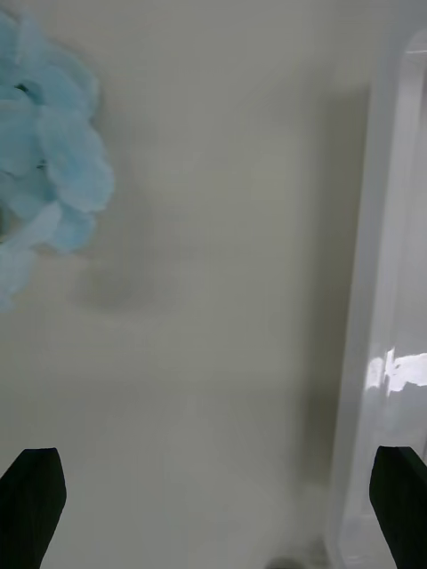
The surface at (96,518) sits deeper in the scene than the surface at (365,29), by 10 cm.
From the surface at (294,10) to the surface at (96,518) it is 37 cm.
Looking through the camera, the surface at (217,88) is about 18 cm away.
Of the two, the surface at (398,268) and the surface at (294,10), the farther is the surface at (398,268).
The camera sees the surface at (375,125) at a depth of 19 cm.
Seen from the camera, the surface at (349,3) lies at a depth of 17 cm.
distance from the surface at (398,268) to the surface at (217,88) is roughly 15 cm
